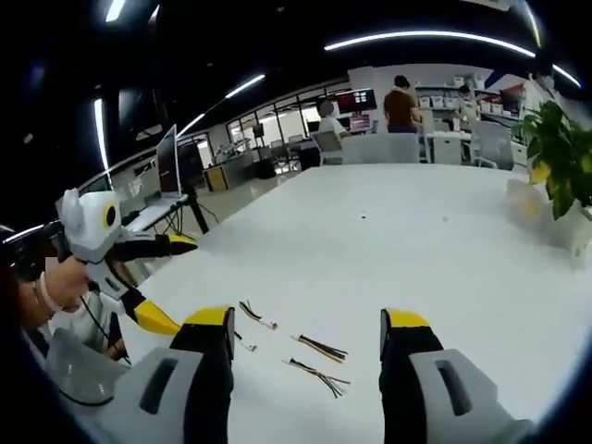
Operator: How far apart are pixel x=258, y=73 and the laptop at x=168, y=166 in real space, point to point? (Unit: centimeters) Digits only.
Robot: 499.3
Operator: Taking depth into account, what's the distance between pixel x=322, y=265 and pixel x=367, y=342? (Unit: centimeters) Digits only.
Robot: 17.9
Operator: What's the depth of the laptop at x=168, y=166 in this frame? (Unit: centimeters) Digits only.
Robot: 56.4
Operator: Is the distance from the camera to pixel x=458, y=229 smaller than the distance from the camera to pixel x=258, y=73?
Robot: Yes.
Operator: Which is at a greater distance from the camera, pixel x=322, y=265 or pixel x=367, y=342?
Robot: pixel x=322, y=265
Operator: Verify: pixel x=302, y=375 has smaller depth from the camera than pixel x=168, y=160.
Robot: Yes.
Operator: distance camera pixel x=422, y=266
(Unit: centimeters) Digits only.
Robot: 28.3
